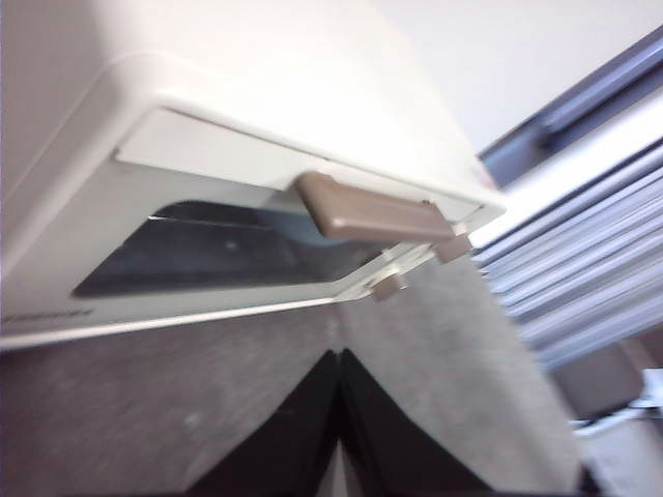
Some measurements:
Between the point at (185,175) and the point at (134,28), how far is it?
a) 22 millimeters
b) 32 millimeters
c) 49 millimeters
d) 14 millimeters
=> c
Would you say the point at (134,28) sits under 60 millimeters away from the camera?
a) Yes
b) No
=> b
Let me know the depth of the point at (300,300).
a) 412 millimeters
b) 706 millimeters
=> a
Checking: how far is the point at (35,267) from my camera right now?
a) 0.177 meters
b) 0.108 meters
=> a
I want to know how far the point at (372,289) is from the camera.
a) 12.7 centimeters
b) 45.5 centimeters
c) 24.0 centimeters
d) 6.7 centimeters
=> b
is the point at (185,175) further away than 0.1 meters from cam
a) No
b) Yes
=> b
